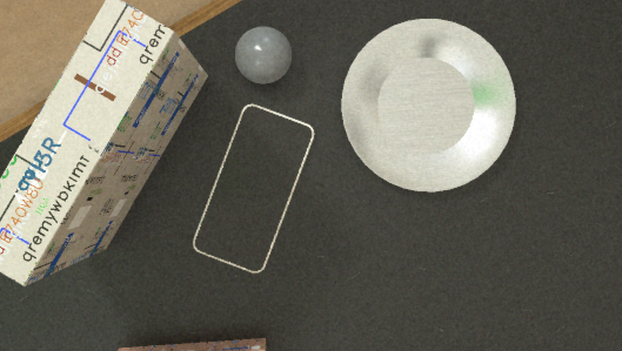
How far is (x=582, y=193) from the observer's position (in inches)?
35.88

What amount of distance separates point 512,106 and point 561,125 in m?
0.061

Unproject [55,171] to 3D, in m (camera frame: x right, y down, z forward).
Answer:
(-0.177, -0.002, 0.604)

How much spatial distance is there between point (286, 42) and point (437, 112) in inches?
6.78

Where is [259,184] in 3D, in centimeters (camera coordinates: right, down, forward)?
(-5.2, 1.0, 89.1)

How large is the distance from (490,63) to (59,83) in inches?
18.13

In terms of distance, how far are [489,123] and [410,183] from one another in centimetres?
10.1

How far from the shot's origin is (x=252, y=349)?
0.848 meters

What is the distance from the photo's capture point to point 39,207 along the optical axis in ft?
1.980

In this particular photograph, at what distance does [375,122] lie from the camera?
89.7cm

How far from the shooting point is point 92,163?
1.984 feet

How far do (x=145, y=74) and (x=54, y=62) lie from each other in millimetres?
1050

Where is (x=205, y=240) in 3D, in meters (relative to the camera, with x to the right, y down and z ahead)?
(-0.107, 0.065, 0.890)

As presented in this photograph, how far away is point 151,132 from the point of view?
2.461 ft

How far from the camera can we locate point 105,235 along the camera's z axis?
2.733 feet

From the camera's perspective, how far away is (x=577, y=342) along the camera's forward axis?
912mm

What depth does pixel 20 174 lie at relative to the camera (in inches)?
23.73
